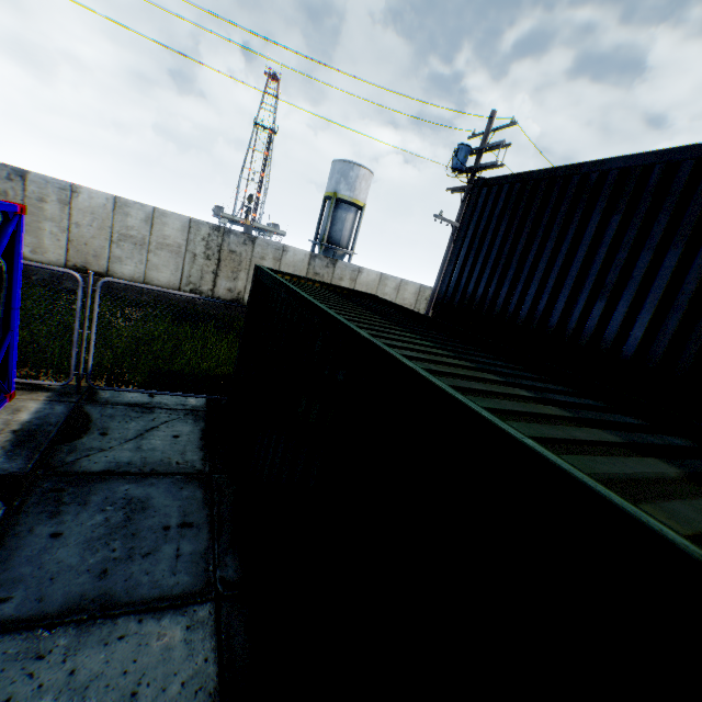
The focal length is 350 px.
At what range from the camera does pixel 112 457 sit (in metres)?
4.96

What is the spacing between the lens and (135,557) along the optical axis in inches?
143

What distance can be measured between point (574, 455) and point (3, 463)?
19.9ft

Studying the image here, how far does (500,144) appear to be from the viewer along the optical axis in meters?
11.4

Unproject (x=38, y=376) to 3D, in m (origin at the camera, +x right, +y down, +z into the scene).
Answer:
(-5.85, 0.48, 6.58)

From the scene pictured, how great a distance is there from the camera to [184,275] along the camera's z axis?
13.9 m

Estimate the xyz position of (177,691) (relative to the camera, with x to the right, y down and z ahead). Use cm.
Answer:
(-134, 262, 270)

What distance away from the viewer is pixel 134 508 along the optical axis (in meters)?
4.23

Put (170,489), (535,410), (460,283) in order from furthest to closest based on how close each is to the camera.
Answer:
(460,283)
(170,489)
(535,410)

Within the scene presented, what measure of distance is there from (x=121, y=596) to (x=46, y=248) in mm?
13462

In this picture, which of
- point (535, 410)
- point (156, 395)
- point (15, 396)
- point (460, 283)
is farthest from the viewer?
point (460, 283)

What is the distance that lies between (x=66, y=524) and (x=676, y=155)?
335 inches

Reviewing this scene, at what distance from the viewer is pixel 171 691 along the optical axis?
2693 millimetres

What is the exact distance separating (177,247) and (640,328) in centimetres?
1427

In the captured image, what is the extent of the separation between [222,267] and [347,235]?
21.9 m

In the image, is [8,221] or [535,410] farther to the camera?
[8,221]

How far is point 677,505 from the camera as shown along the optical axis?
4.35 feet

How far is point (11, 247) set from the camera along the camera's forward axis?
197 inches

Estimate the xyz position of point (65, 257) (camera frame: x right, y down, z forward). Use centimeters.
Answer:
(-1005, -330, 1234)

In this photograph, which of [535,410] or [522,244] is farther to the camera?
[522,244]

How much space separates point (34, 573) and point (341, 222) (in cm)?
3362

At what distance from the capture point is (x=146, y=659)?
284cm

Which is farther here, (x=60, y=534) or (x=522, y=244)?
(x=522, y=244)
